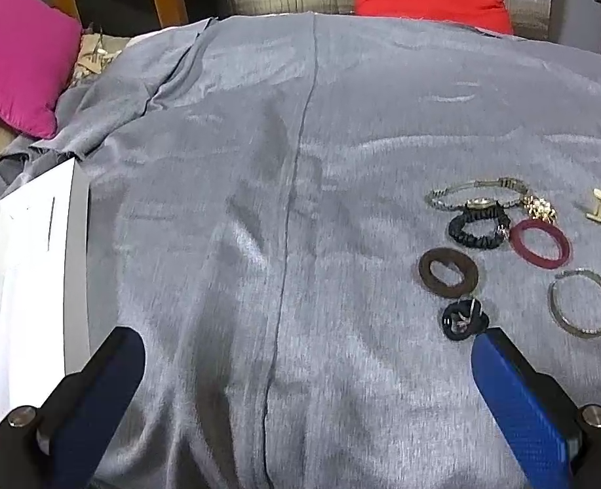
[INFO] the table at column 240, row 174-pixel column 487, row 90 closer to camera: the table at column 240, row 174
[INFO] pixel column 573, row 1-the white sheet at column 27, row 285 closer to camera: the white sheet at column 27, row 285
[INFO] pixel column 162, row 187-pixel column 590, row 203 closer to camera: pixel column 590, row 203
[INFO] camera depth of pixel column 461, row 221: 0.34 metres
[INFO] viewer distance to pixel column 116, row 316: 0.32 metres
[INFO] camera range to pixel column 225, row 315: 0.31 metres
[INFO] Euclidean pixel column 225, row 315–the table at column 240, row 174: 0.16 metres
